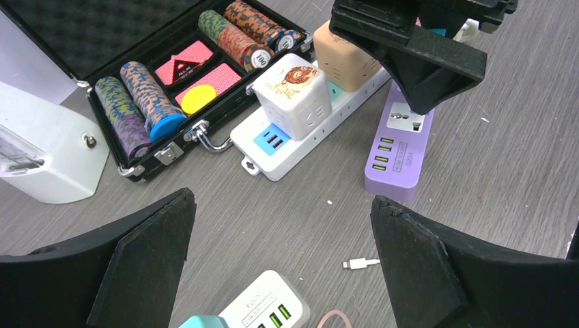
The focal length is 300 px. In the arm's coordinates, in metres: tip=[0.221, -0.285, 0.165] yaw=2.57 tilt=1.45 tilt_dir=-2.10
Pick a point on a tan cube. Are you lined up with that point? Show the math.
Tan cube: pixel (348, 65)
Spot straight below the gripper: (327, 270)
Error right in the picture ~ 0.045 m
Error up in the picture ~ 0.179 m
Picture right, in the arm's axes = (cos(yaw), sin(yaw)) = (cos(2.57), sin(2.57)) = (-0.841, 0.541)
Picture up, in the arm's axes = (-sin(yaw), cos(yaw)) = (-0.541, -0.841)
Move = error right * picture right + error up * picture up = 0.045 * (-0.841, 0.541) + 0.179 * (-0.541, -0.841) = (-0.135, -0.126) m
Goal = tip + move = (0.221, -0.285) + (-0.135, -0.126) = (0.086, -0.411) m
Length of the move = sqrt((-0.135)**2 + (-0.126)**2) = 0.185 m
Lined up (within 0.02 m)? 0.185 >= 0.02, so no
